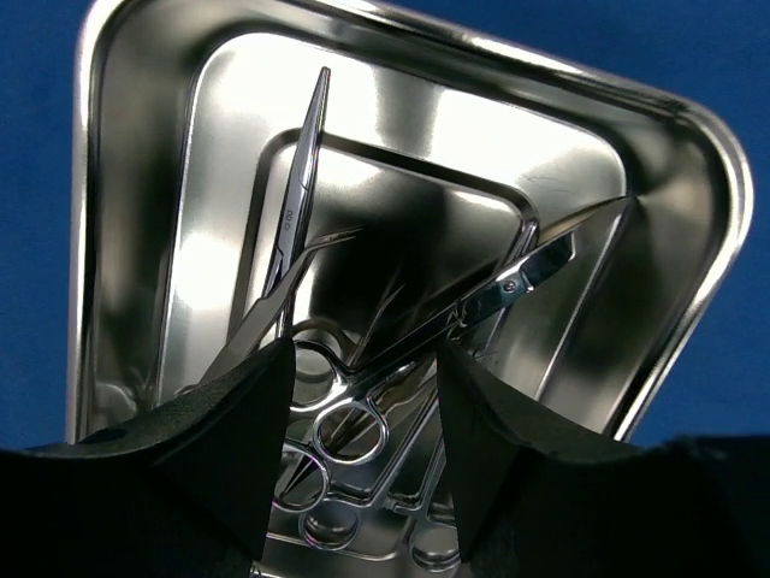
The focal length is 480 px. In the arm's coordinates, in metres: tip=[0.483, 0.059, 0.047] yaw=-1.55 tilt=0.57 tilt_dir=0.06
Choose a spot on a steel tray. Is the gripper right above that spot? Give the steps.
Steel tray: at (466, 135)
Spot straight below the gripper: (370, 325)
Offset right in the picture ≈ 0.030 m
Offset up in the picture ≈ 0.064 m
Picture right, in the arm's axes = (cos(yaw), sin(yaw)) = (cos(-1.55), sin(-1.55)) = (0.021, -1.000)
Picture up, in the arm's axes = (-sin(yaw), cos(yaw)) = (1.000, 0.021)
Move = offset right × picture right + offset up × picture up = 0.030 × (0.021, -1.000) + 0.064 × (1.000, 0.021) = (0.065, -0.029) m
Goal = tip + move = (0.483, 0.059) + (0.065, -0.029) = (0.548, 0.030) m
Distance to move = √(0.065² + (-0.029)²) = 0.071 m
Lined up (within 0.02 m)? 0.071 ≥ 0.02, so no
